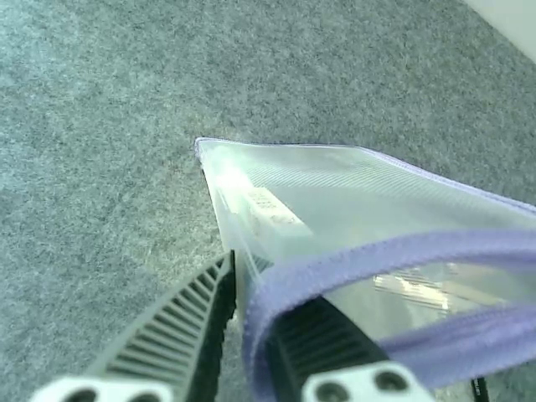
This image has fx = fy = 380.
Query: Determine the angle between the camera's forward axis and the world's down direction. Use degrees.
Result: about 18 degrees
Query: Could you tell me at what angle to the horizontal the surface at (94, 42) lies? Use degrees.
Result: about 0 degrees
